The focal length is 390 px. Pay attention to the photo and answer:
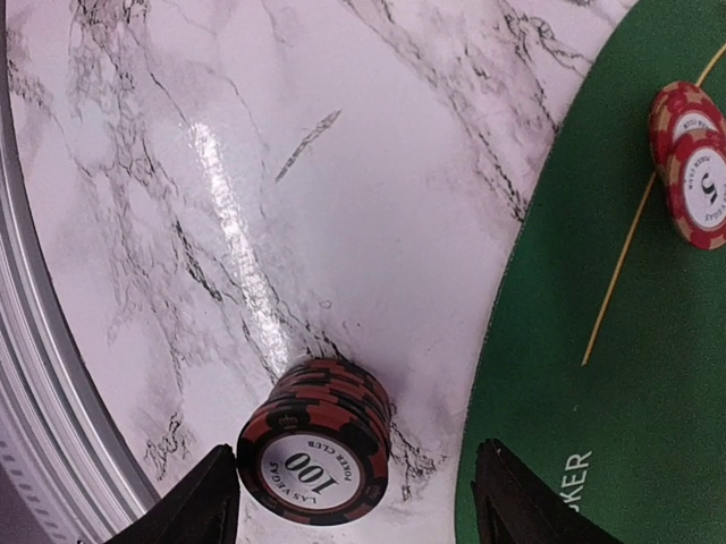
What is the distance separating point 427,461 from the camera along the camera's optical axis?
0.415 ft

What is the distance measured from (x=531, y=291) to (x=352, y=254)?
0.186 feet

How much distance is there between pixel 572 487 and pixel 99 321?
0.650ft

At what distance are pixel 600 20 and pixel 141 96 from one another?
0.162 meters

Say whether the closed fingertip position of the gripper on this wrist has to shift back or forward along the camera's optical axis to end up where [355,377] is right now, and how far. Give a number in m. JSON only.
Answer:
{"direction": "forward", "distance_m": 0.018}

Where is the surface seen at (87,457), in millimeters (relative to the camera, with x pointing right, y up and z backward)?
(-131, -93, -146)

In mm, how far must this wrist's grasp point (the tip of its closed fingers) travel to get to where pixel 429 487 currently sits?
53

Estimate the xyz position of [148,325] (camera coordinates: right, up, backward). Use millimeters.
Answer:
(-75, -21, -128)

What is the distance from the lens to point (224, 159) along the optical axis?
4.57 inches

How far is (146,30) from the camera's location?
4.36 inches

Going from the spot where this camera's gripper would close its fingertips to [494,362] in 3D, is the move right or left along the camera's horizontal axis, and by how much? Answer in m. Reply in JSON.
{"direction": "right", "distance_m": 0.044}

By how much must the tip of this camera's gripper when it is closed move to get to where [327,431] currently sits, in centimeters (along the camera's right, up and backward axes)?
(-0.7, 1.4, 0.8)

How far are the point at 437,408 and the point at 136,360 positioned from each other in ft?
0.366

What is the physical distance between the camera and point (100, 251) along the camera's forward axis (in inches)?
4.94

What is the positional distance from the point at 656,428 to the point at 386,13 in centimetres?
18.3

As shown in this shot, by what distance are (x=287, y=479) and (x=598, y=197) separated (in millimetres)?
122

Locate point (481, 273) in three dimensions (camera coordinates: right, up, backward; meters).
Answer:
(0.039, -0.001, -0.114)

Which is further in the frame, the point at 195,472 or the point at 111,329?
the point at 111,329

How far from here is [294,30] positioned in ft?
0.352

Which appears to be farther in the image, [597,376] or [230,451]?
[597,376]

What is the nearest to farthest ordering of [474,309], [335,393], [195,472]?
[195,472] → [335,393] → [474,309]

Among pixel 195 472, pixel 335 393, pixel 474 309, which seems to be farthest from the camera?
pixel 474 309

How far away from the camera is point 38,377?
0.142m

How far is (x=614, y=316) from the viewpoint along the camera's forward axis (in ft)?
0.363

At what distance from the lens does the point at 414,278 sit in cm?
11.7

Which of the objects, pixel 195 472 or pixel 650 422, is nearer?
pixel 195 472

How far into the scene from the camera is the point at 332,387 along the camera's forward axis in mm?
100
